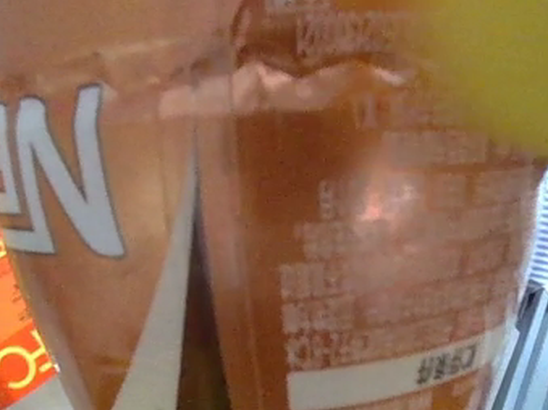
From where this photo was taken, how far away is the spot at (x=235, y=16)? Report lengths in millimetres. 49 mm.
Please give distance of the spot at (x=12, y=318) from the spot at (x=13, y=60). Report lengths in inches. 8.9 in.
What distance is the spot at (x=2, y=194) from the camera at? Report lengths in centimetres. 6.3 cm.
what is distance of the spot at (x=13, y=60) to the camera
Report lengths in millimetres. 57 mm.
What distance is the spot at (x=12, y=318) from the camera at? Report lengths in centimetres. 25.8 cm.
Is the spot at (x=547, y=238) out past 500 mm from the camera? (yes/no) Yes.
